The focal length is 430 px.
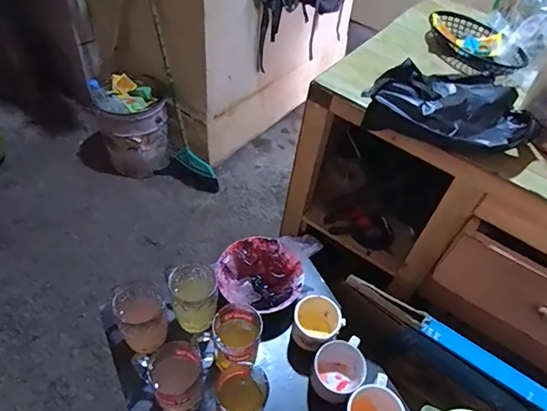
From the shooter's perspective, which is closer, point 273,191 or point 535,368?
point 535,368

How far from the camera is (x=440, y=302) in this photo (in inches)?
36.67

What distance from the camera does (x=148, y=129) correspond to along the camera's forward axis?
1874 mm

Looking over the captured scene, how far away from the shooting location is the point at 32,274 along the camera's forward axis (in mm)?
1616

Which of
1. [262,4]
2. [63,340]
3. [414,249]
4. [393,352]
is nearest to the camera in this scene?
[414,249]

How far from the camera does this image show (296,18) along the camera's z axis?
6.122ft

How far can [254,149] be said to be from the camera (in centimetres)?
222.0

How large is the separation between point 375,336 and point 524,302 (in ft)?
1.35

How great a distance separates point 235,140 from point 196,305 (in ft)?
5.22

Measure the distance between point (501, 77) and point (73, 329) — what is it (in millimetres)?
1524

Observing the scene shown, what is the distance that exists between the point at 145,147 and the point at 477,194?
5.221 feet

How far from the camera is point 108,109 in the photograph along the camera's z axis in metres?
1.90

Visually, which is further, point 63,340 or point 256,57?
point 256,57

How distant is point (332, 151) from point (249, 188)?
3.382 ft

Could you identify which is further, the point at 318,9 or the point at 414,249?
the point at 318,9

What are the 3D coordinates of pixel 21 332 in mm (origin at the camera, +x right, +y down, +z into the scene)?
(-883, 446, 1504)

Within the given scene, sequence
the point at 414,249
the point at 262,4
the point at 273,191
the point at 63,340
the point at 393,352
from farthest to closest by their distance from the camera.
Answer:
the point at 273,191 > the point at 262,4 > the point at 63,340 > the point at 393,352 > the point at 414,249

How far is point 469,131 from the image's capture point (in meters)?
0.64

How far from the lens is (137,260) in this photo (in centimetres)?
194.8

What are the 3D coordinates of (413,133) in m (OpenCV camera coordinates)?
(0.222, -0.113, 0.675)

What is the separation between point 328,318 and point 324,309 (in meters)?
0.02

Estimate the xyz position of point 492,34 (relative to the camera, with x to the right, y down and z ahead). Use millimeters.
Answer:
(457, -356, 889)

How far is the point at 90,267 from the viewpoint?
1.65 metres
